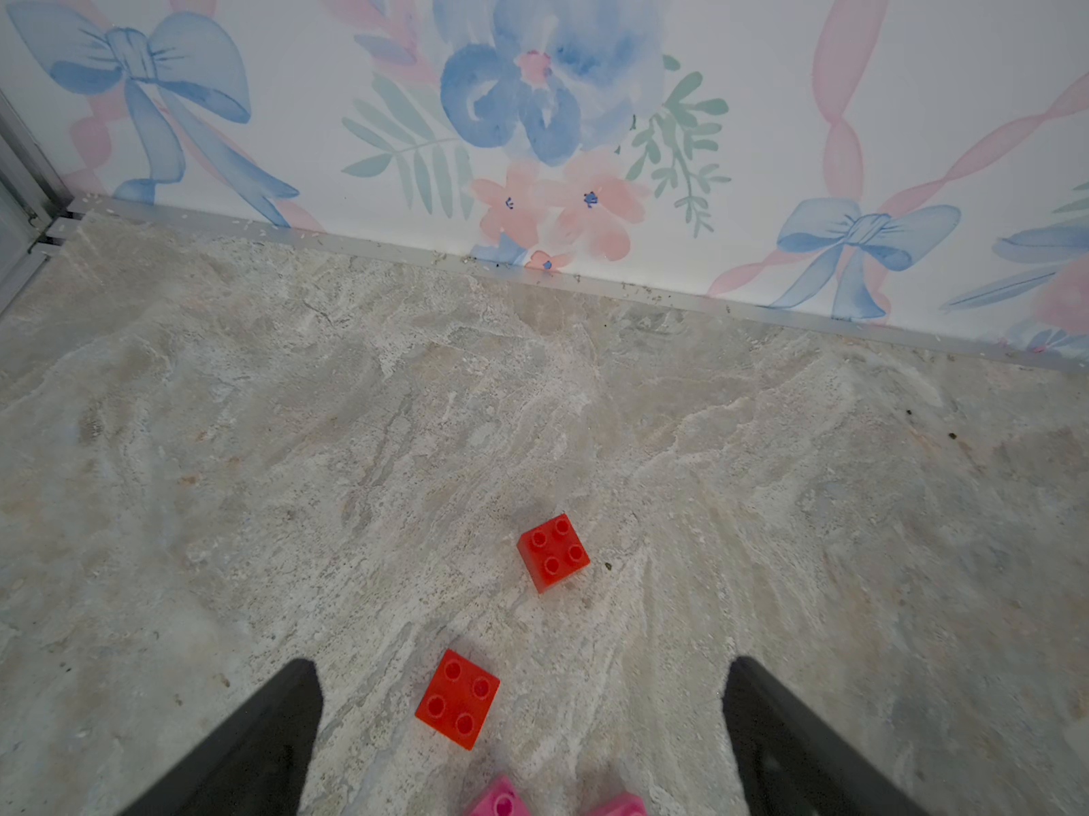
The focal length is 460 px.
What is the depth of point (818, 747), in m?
0.068
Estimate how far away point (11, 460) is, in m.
0.264
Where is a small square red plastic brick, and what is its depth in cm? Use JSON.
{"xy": [463, 687], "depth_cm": 22.7}
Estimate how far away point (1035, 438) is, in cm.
40.0
